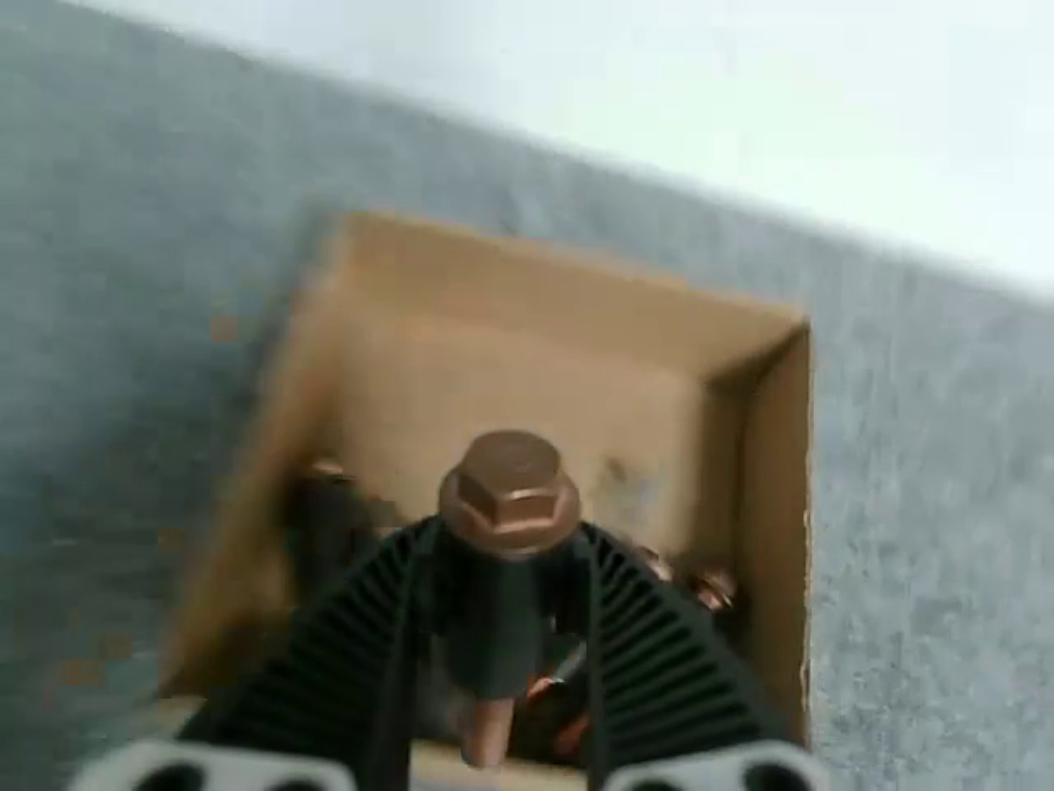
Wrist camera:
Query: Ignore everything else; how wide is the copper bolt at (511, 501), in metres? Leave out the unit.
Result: 0.021
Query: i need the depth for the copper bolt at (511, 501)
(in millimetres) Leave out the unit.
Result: 105
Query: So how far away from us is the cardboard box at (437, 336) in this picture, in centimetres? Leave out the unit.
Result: 27.8
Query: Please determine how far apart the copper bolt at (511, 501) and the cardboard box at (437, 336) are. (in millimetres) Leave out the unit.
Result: 181
